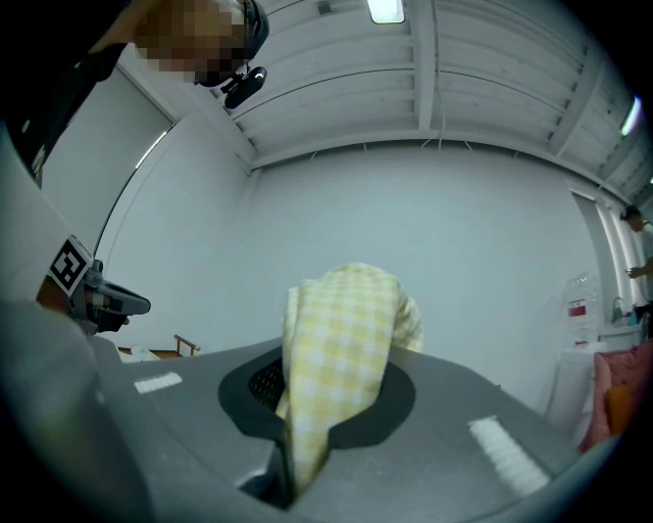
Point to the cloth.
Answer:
(342,348)

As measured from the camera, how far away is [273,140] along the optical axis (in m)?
1.478

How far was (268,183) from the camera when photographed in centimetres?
159.7

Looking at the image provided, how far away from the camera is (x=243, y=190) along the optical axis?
162.8 cm

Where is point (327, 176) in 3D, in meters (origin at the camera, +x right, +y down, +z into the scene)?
(0.016, -0.766, 1.341)

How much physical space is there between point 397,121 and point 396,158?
16.33 inches

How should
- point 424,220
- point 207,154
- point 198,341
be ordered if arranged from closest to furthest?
point 424,220 < point 198,341 < point 207,154

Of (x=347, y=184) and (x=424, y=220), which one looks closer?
(x=424, y=220)

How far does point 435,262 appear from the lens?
2.693ft

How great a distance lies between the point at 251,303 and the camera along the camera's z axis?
111.6cm

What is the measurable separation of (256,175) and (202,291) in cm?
143.3

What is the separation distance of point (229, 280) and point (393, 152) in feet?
6.352

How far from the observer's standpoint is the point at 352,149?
1.381 meters

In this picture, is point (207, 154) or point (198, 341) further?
point (207, 154)

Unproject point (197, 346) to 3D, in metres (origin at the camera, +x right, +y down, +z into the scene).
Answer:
(-0.843, 0.585, 0.759)

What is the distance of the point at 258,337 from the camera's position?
1.002 m

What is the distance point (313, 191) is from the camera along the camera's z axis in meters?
1.317

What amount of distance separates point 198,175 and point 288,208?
933mm
